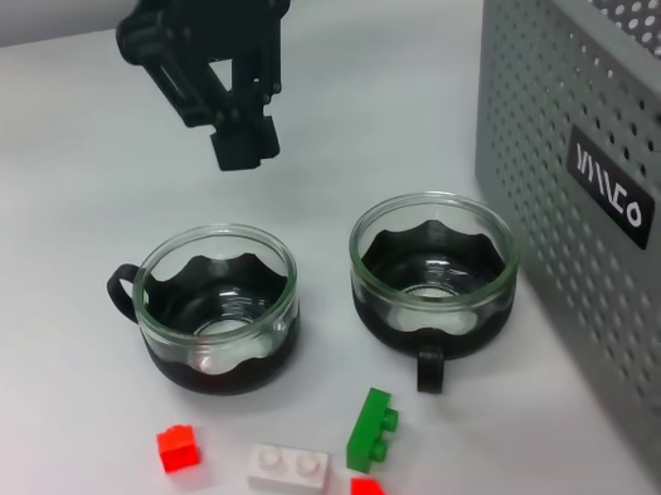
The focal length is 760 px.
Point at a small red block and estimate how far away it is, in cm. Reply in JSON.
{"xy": [178, 447], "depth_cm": 31.6}
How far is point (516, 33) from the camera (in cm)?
33.4
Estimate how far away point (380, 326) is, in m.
0.347
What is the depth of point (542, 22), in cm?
30.7
